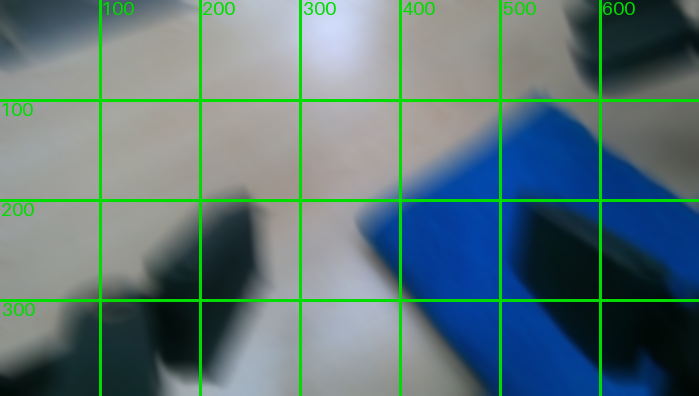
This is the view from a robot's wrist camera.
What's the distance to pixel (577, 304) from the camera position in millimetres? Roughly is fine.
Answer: 77mm.
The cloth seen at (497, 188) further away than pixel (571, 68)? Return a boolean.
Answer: False
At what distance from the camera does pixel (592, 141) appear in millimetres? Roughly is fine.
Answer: 203mm.
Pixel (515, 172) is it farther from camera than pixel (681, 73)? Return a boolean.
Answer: False
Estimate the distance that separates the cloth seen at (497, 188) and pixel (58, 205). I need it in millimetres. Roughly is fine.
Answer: 226mm.
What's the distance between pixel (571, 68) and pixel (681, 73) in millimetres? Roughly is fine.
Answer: 78mm.
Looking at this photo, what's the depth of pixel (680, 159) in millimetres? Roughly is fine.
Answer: 212mm.
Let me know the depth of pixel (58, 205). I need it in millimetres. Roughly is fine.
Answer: 180mm.
